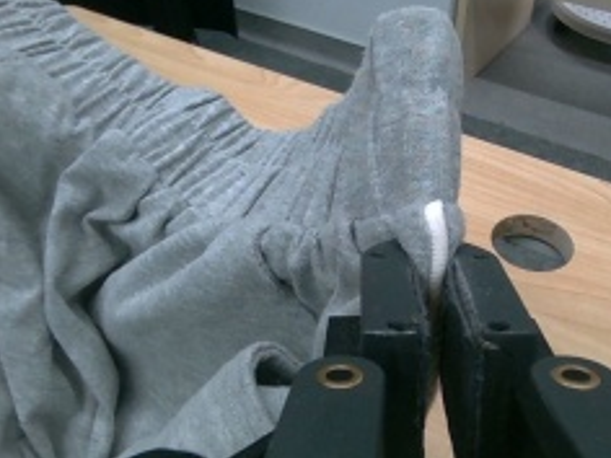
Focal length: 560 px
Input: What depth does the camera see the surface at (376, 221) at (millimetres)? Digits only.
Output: 109
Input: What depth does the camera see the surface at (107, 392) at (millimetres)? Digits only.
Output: 210
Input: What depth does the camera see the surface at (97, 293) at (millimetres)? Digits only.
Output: 216
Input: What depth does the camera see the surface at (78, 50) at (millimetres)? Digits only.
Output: 235
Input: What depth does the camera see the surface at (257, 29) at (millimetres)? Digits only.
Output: 1912
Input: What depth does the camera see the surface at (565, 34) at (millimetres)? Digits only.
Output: 1818
